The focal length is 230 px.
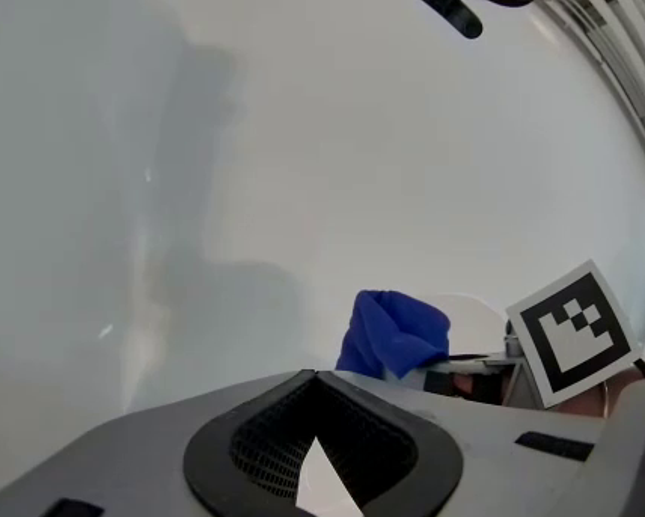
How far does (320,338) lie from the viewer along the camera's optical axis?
570 millimetres

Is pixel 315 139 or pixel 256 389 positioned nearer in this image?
pixel 256 389

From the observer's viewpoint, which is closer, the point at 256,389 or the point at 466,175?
the point at 256,389

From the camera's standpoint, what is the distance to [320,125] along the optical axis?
0.505 meters

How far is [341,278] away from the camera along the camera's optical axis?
55.9 centimetres

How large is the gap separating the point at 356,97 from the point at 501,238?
605 millimetres

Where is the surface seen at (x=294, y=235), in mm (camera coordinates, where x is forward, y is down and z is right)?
(527, -53, -65)

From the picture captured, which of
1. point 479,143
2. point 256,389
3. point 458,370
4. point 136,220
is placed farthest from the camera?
point 479,143

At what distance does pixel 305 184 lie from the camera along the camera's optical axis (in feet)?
1.698

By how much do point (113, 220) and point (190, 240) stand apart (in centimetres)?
17.7

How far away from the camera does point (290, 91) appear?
18.94 inches

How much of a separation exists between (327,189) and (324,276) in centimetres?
21.1

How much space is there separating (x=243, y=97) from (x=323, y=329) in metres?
0.615

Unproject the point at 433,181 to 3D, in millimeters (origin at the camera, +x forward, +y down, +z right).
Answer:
(567, -207, 299)

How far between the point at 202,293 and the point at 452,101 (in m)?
0.878

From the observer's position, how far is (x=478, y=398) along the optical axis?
0.135 metres

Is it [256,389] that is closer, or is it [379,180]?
[256,389]

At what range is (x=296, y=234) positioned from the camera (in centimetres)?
52.8

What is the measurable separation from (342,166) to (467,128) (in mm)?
423

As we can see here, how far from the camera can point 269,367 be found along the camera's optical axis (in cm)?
55.6

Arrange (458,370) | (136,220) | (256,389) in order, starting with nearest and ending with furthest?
(256,389), (458,370), (136,220)

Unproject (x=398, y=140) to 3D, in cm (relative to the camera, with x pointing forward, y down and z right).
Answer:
(53.9, -30.4, 19.9)

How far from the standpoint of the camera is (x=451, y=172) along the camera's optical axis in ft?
1.878
